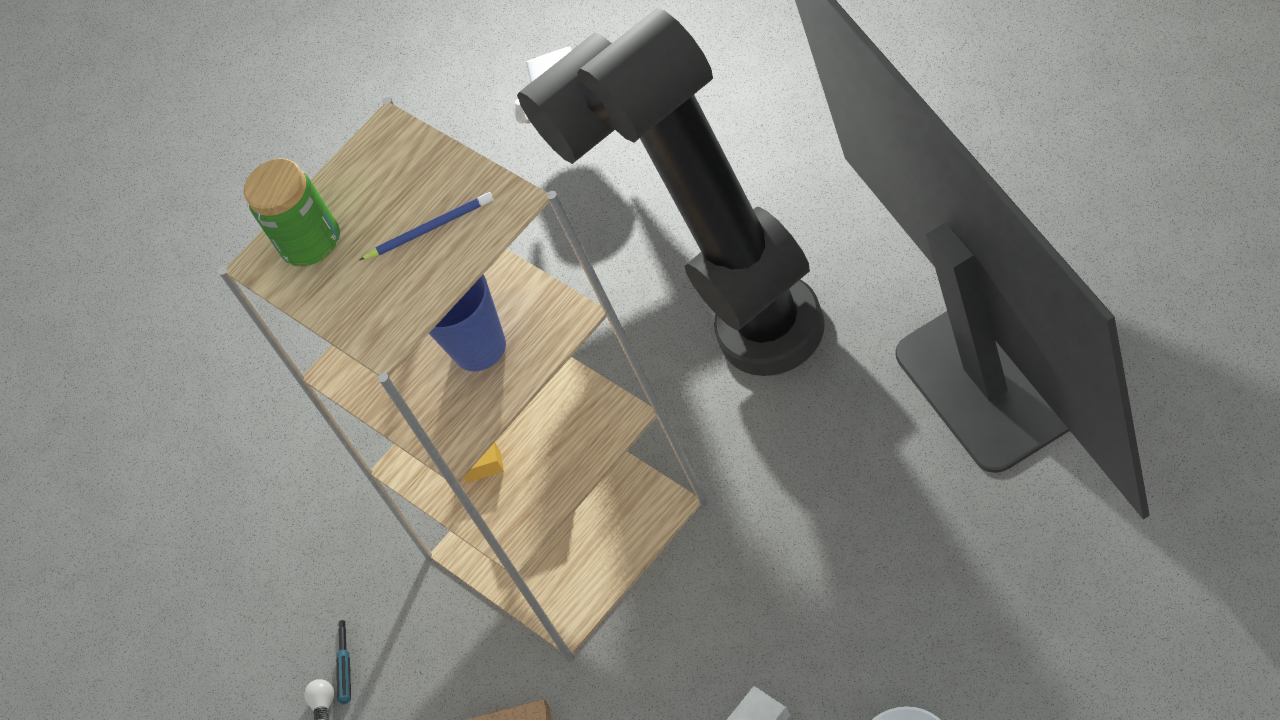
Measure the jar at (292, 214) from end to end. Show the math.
Actual span ~ 10.7 cm
Opposite edges: (261, 165), (320, 259)
Span in the image = sqrt((320 - 261)**2 + (259 - 165)**2) = 111 px
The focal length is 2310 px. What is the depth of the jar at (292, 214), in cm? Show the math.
Depth = focal length * actual span / span in the image = 2310 * 10.7 / 111 = 222.7 cm
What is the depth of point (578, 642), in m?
2.607
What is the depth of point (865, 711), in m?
2.474
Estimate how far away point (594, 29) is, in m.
3.121
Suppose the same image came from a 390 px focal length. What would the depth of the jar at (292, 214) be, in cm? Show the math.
Depth = focal length * actual span / span in the image = 390 * 10.7 / 111 = 37.6 cm
